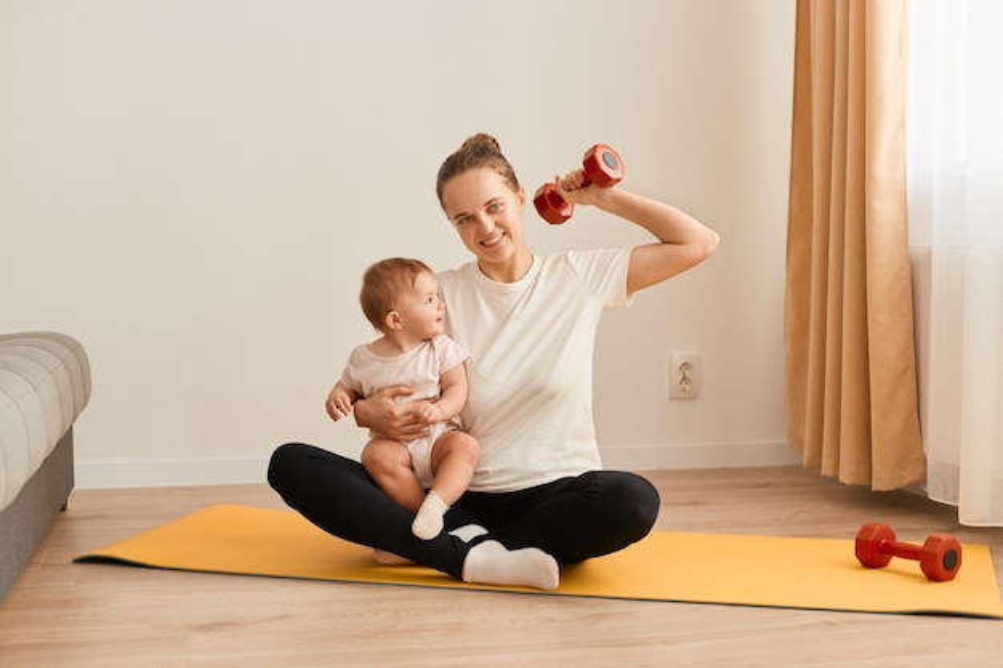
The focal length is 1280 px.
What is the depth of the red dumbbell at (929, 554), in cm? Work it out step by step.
Edge pixels: (854, 542), (961, 562)
Physical size ≈ 18.6 cm
Apparent size = √((961 - 854)² + (562 - 542)²) = 109 px
Depth = focal length × physical size / apparent size = 1280 × 18.6 / 109 = 218.4 cm
